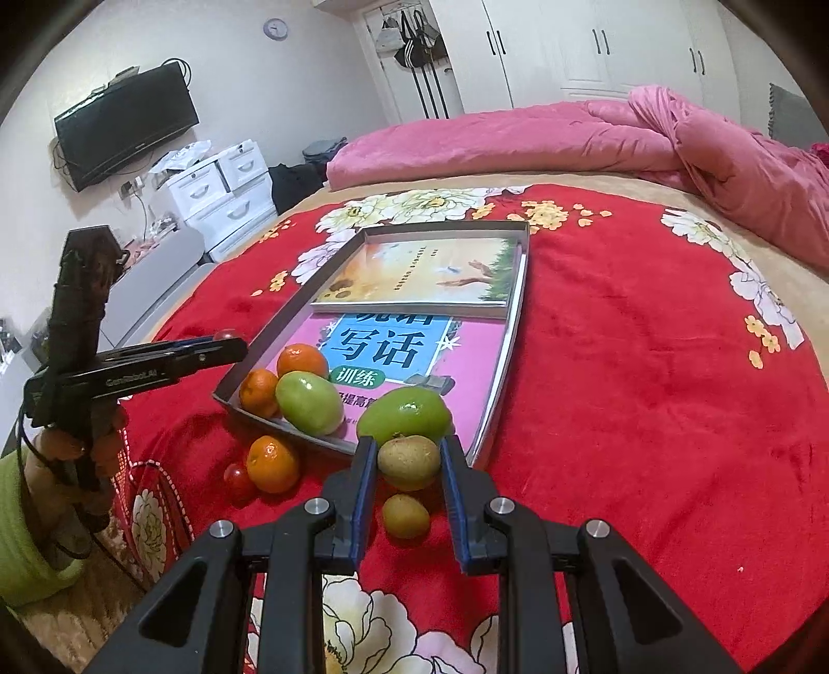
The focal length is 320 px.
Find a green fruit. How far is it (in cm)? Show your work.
Location: (309, 401)
Endpoints: (296, 428), (321, 378)
Apparent span = sqrt((321 - 296)^2 + (428 - 378)^2) = 56 px
Actual span ≈ 3.7 cm
Depth = focal length * actual span / apparent span = 320 * 3.7 / 56 = 21.1 cm
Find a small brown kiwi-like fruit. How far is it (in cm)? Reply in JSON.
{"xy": [404, 513], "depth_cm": 15.4}
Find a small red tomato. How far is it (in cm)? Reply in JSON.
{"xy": [243, 490], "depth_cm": 19.5}
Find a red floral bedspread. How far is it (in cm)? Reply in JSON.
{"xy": [666, 403], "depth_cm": 16.1}
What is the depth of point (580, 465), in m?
0.154
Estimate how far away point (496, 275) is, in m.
0.290
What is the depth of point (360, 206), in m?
0.535
